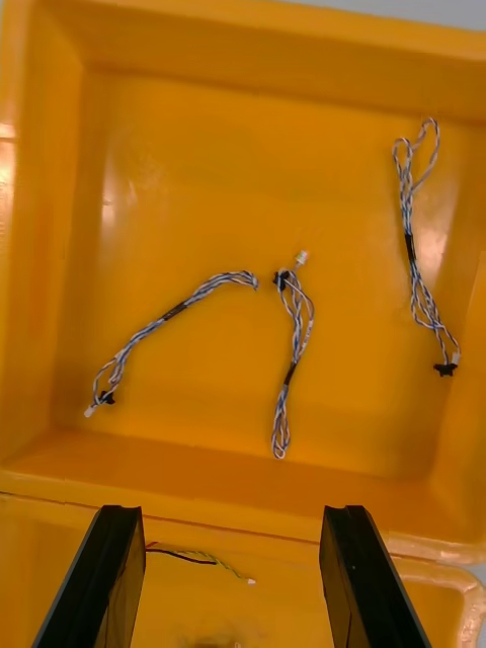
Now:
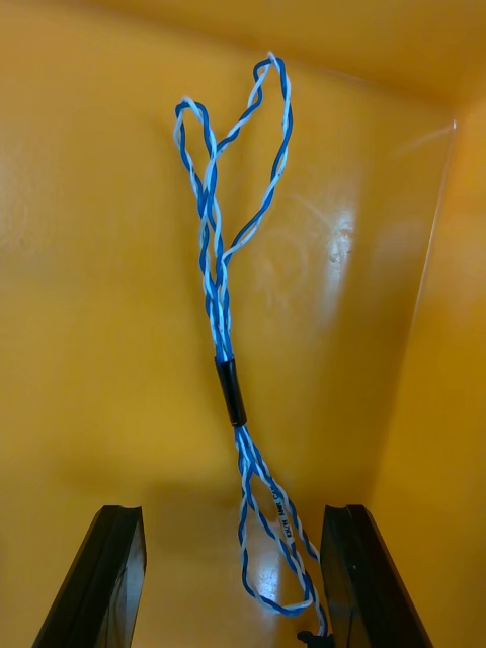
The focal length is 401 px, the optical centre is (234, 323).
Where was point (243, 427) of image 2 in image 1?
[415, 261]
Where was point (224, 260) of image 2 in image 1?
[411, 193]
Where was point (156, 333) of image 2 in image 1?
[381, 225]
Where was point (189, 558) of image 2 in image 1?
[388, 322]
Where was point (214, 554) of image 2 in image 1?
[399, 321]
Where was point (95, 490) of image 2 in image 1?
[354, 288]
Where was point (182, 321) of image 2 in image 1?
[391, 220]
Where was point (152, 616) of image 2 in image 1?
[371, 347]
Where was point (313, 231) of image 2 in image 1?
[445, 184]
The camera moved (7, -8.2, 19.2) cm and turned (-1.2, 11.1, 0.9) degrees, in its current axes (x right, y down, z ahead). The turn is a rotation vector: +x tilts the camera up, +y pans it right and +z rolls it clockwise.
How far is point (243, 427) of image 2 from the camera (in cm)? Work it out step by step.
Match in image 1: (415, 261)
Lens distortion: small
Corrected for the turn = (415, 261) rotated by (1.2, -11.1, -0.9) degrees = (327, 255)
Parallax in y = 255 - 427 = -172 px
Pixels from centre = 255 - 323 = -68 px
Depth = (focal length × move down - pixels from centre × move ahead) / parallax = (401 × (-8.2) - (-68) × 19.2) / (-172) = (-3288.2 - (-1305.6)) / (-172) = -1982.6 / (-172) = 11.5 cm
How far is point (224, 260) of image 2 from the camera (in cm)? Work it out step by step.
Match in image 1: (411, 193)
Lens distortion: small
Corrected for the turn = (411, 193) rotated by (1.2, -11.1, -0.9) degrees = (323, 190)
Parallax in x = 323 - 224 = 99 px
Pixels from centre = 323 - 234 = 89 px
Depth = (focal length × move right - pixels from centre × move ahead) / parallax = (401 × 7 - 89 × 19.2) / 99 = (2807 - 1708.8) / 99 = 1098.2 / 99 = 11.1 cm
